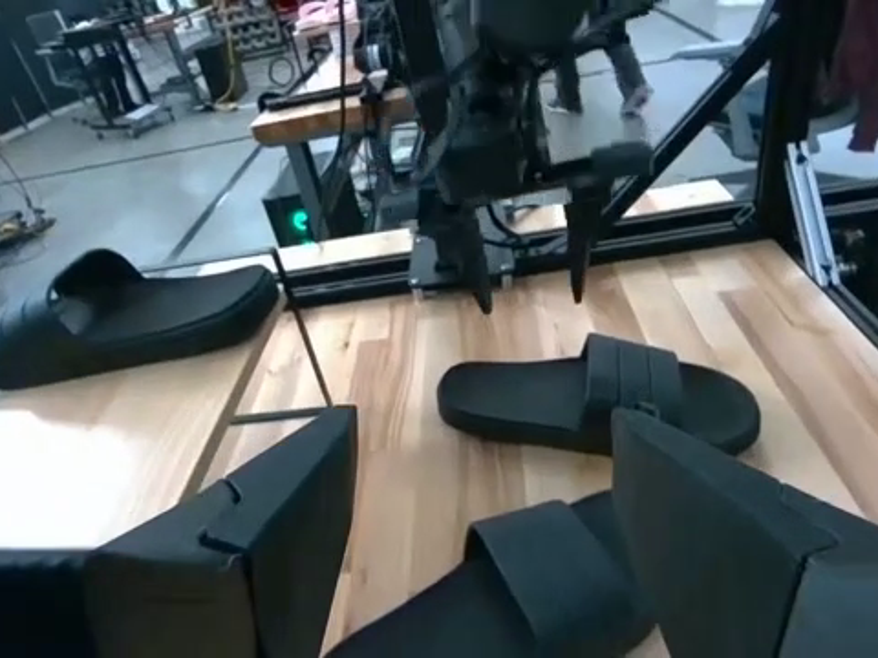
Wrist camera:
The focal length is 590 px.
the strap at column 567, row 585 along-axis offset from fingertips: 174 mm
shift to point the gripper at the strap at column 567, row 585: right by 63 mm, down by 197 mm
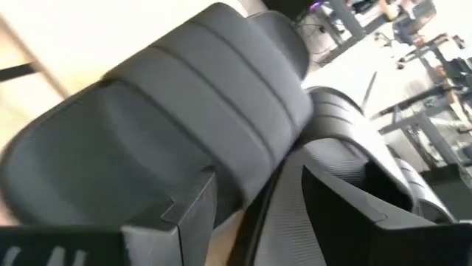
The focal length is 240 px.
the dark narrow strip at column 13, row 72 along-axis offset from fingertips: 145 mm
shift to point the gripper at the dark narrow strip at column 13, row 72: left by 235 mm, up by 29 mm
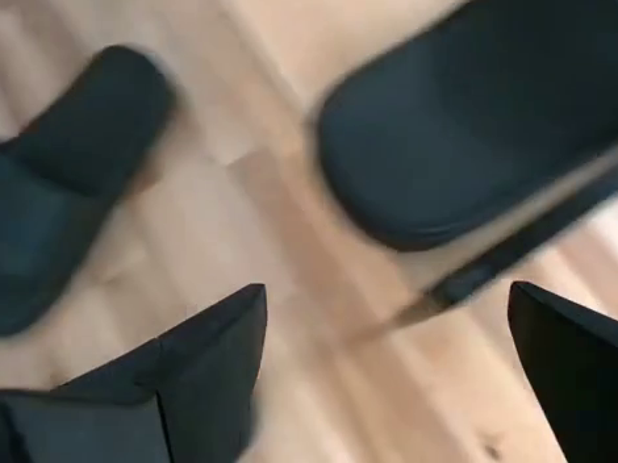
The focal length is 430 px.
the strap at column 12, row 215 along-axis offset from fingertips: 166 mm
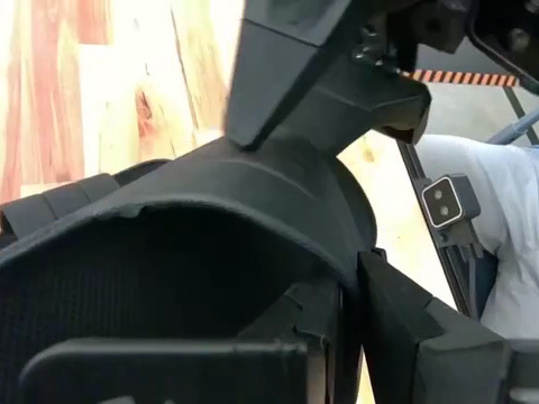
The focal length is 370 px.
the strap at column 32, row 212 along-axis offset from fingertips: 115 mm
